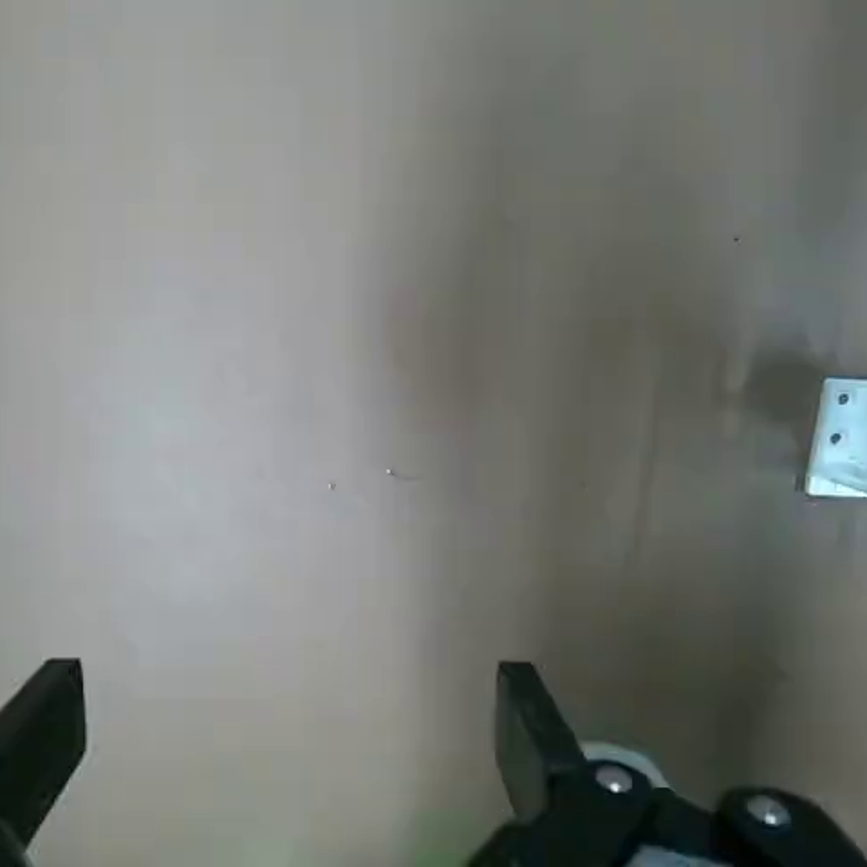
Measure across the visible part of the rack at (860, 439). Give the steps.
Actual span ≈ 10.1 cm
Edge pixels: (854, 496), (862, 377)
Apparent span = sqrt((862 - 854)^2 + (496 - 377)^2) = 119 px
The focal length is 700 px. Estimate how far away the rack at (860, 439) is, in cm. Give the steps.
Depth = focal length * actual span / apparent span = 700 * 10.1 / 119 = 59.4 cm
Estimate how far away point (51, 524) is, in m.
0.601
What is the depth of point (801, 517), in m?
0.605
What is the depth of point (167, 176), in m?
0.540
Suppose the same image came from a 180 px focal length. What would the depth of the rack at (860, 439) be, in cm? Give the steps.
Depth = focal length * actual span / apparent span = 180 * 10.1 / 119 = 15.3 cm
